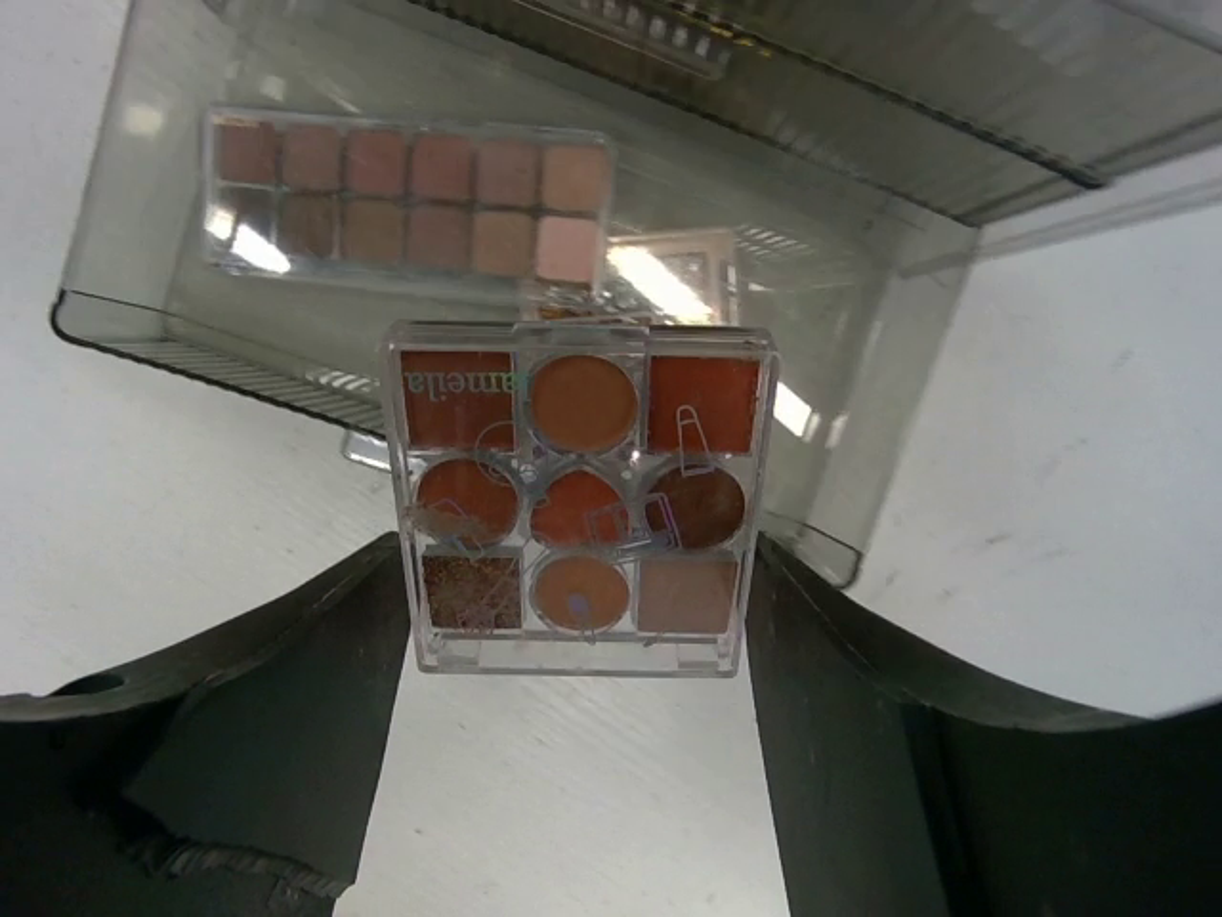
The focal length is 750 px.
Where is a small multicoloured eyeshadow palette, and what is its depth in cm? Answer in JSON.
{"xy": [579, 463], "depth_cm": 12.4}
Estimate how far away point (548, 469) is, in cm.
12.5
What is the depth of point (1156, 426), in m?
0.271
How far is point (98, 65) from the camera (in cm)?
24.1
